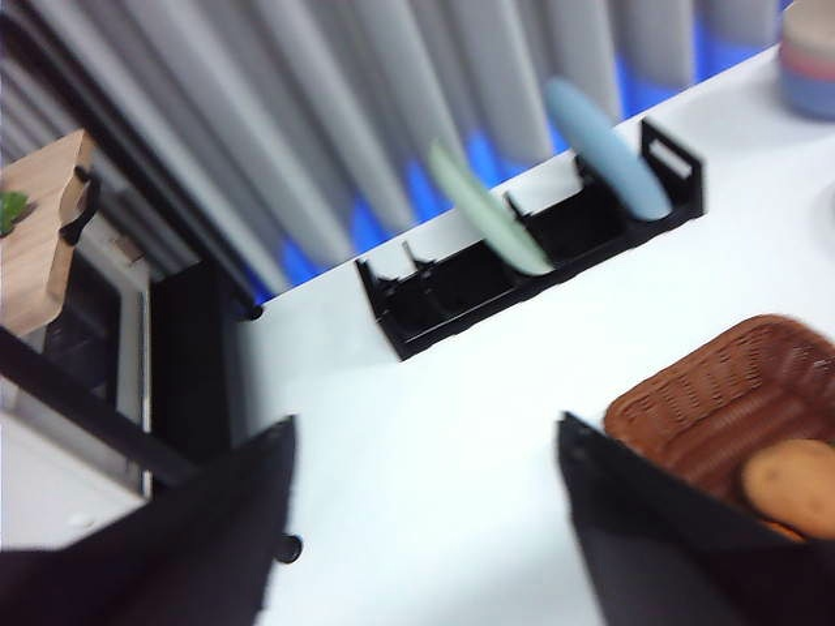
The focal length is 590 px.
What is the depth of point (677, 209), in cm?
69.8
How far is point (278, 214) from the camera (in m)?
0.819
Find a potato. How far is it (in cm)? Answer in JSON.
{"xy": [789, 476], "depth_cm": 43.4}
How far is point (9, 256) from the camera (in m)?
0.482
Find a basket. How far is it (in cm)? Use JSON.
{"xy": [754, 390], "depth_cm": 53.8}
